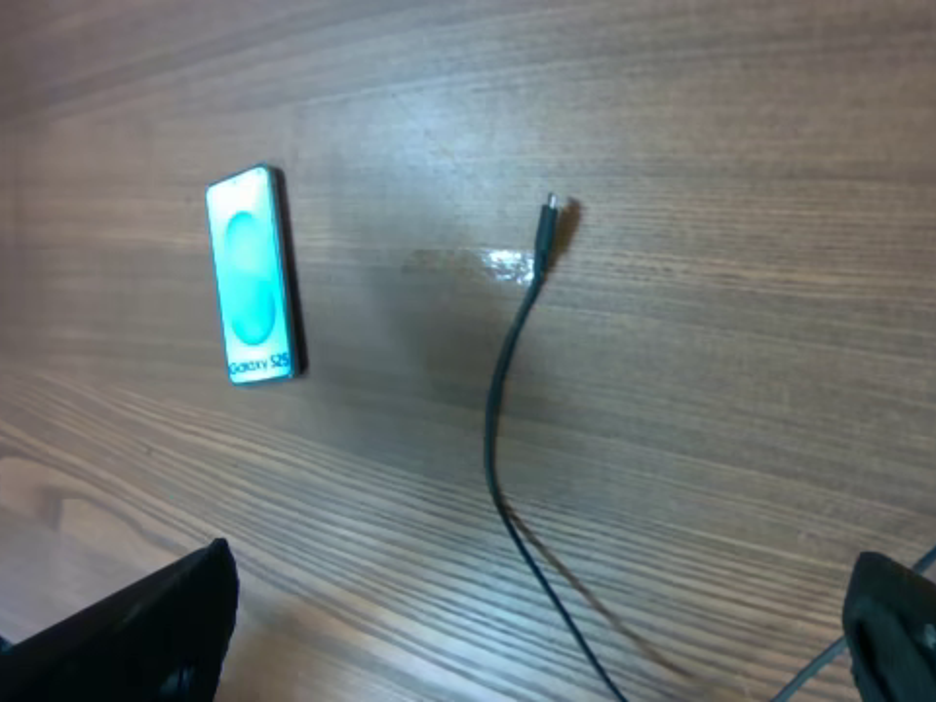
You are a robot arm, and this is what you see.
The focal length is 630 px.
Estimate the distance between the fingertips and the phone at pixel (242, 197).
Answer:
16.5 inches
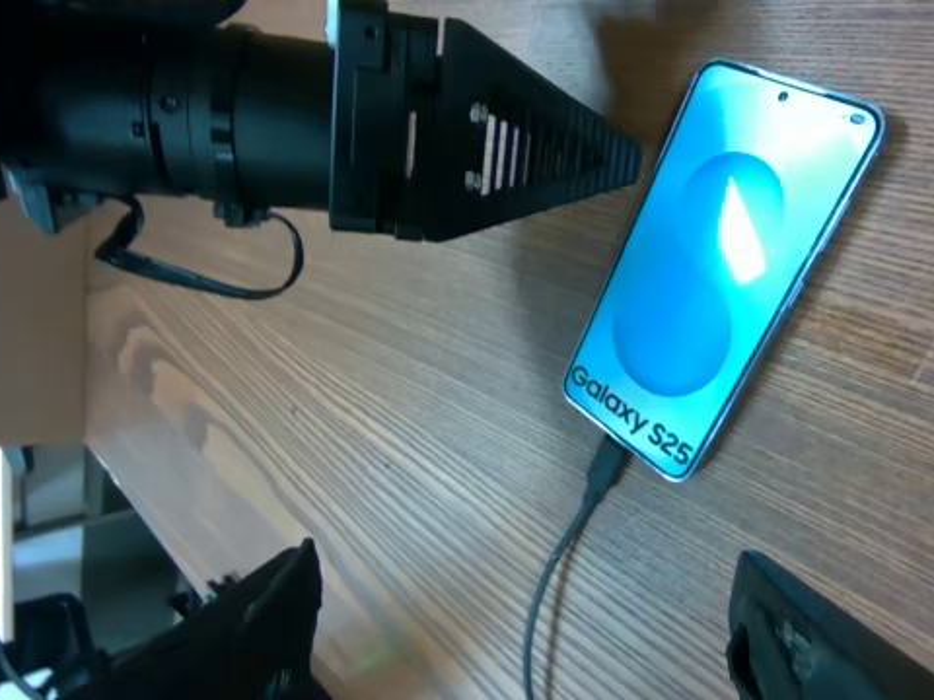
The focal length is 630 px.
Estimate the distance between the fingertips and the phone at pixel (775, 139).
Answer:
7.0 inches
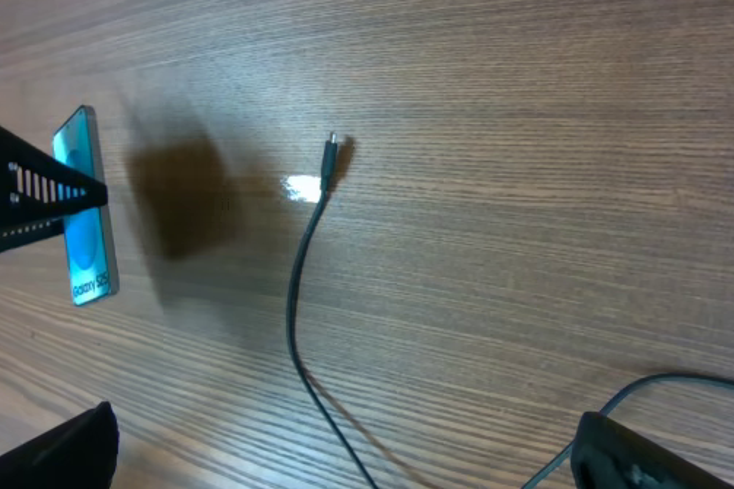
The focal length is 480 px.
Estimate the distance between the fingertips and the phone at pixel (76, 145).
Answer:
13.5 inches
